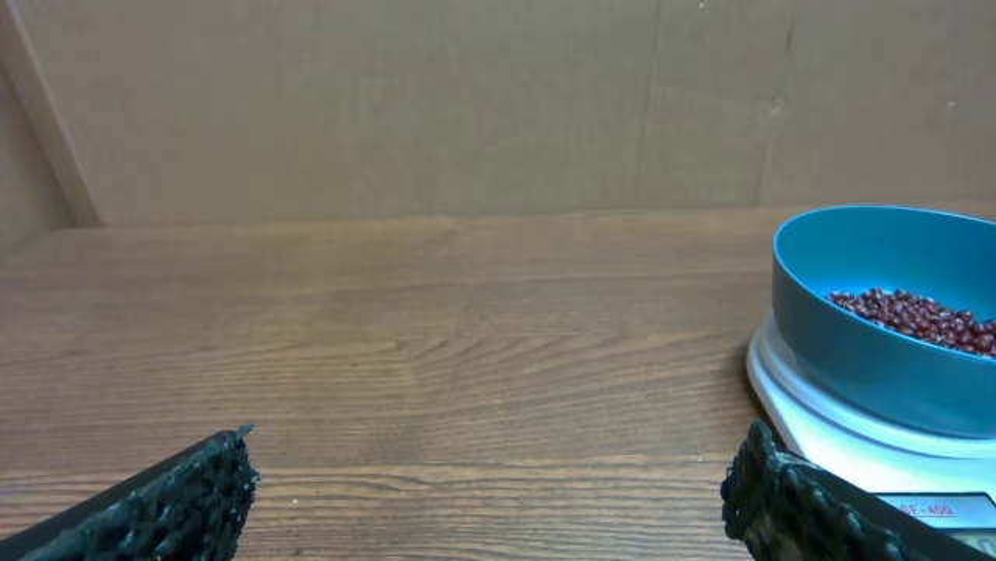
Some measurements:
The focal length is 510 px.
the blue bowl at (848,248) camera depth - 35 centimeters
the scale at (928,472) forward separation from fingertips along the tool axis - 11 centimeters
side offset from the fingertips to the scale at (928,472) - 22 centimeters to the right
gripper line to the scale at (928,472), vertical (wrist cam) - 12 centimeters down
gripper lateral delta to the blue bowl at (848,248) - 24 centimeters to the right
